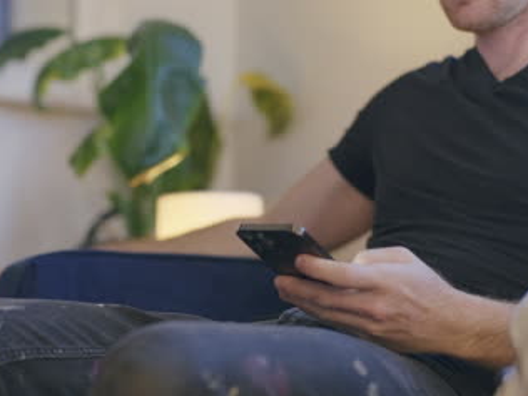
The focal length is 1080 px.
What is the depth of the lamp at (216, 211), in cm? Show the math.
Opposite edges: (154, 224), (263, 198)
Physical size ≈ 27.2 cm
Size in pixels = √((263 - 154)² + (224 - 198)²) = 112 px
Distance = focal length · physical size / size in pixels = 1080 · 27.2 / 112 = 262.3 cm
